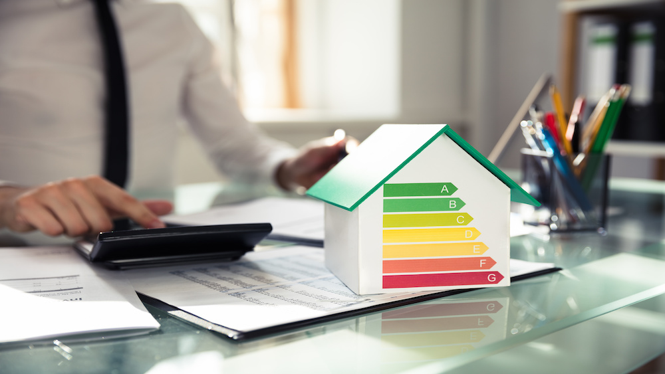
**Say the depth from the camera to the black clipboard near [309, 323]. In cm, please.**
52.5

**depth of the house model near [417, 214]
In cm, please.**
58.4

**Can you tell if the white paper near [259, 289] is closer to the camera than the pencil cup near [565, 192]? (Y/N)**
Y.

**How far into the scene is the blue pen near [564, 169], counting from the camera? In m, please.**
0.795

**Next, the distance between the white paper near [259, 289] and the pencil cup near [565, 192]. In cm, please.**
35.7

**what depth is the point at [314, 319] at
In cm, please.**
52.8

